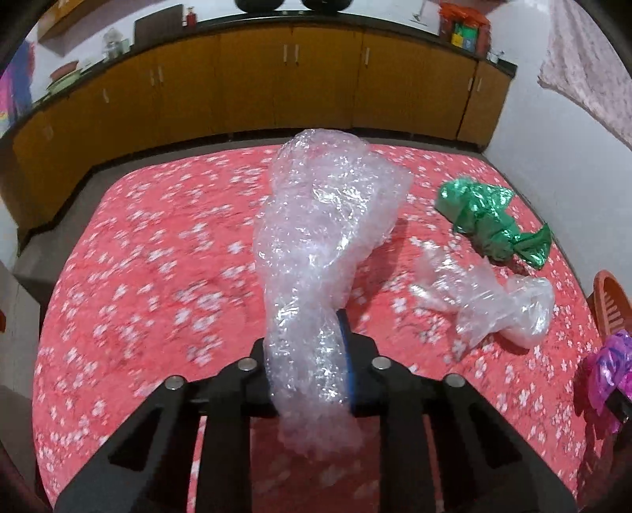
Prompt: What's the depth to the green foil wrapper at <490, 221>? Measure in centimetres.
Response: 15 cm

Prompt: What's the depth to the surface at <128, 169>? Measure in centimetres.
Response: 115 cm

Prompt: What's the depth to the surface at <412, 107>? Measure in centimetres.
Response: 123 cm

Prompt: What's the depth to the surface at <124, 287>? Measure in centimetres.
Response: 13 cm

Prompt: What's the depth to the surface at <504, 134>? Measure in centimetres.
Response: 123 cm

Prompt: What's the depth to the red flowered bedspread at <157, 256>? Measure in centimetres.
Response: 15 cm

